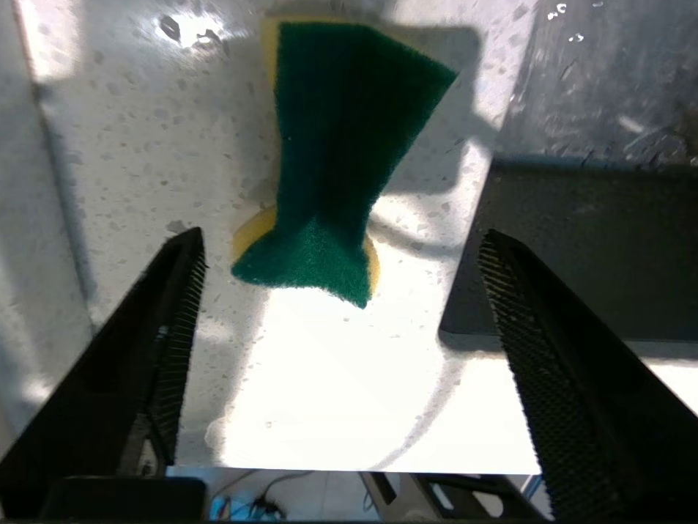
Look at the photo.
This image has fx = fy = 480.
Can you tell how far the surface at [421, 431] is from the camera? [centimeters] Leave out the unit.

25.7

i need the depth for the surface at [349, 197]
[centimeters] Leave out the unit.

16.2

How far off is the surface at [421, 431] from the creased green-and-yellow sponge located at [339, 160]? [centimeters] Leave out the unit.

16.5

At what distance from the camera does the creased green-and-yellow sponge located at [339, 160] appear? [centimeters] Leave out the unit.

15.6

Report the depth value at the surface at [313, 152]. [centimeters] Leave out the unit.

15.5

